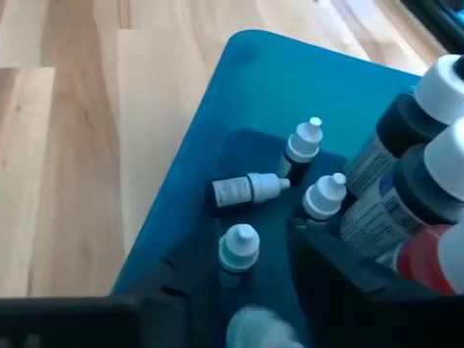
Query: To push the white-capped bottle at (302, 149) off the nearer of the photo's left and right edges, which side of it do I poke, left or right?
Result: Left
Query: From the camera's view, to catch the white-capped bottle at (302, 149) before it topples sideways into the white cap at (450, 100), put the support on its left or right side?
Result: Right
